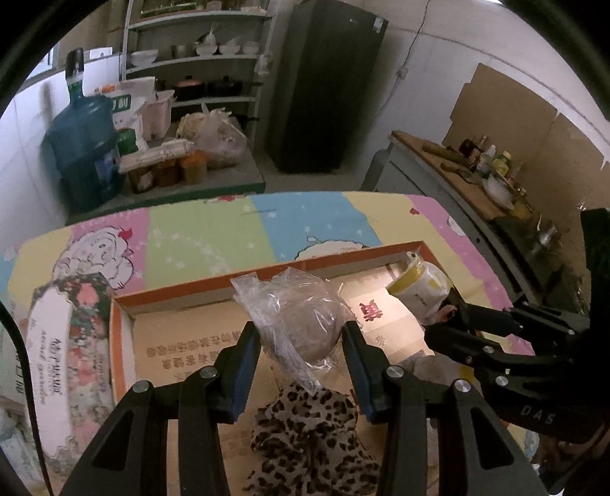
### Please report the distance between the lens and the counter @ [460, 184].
~67.2 centimeters

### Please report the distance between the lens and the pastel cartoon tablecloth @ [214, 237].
~22.3 centimeters

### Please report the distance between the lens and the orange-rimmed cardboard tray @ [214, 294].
~16.7 centimeters

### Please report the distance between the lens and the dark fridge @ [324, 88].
~127.4 centimeters

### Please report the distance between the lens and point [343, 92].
~132.9 centimeters

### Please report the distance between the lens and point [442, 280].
~12.8 centimeters

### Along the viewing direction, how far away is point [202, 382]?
~6.9 centimeters

